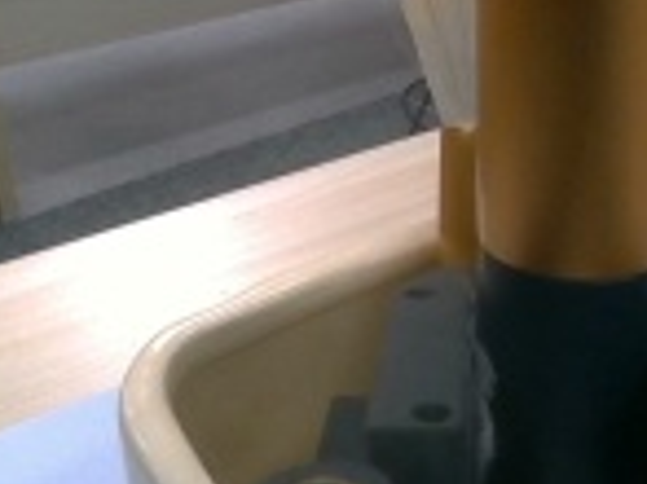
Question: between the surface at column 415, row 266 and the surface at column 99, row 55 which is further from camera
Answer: the surface at column 99, row 55

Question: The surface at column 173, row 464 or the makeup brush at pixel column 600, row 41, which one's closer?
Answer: the makeup brush at pixel column 600, row 41

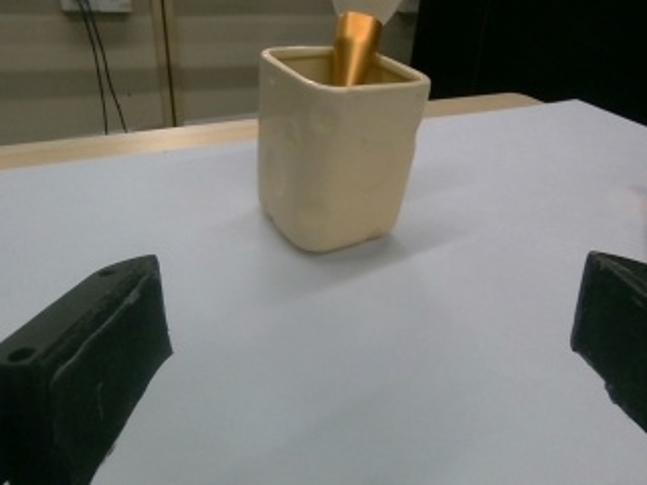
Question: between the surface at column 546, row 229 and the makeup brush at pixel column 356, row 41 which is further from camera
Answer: the surface at column 546, row 229

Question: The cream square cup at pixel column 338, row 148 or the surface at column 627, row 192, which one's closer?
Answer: the cream square cup at pixel column 338, row 148

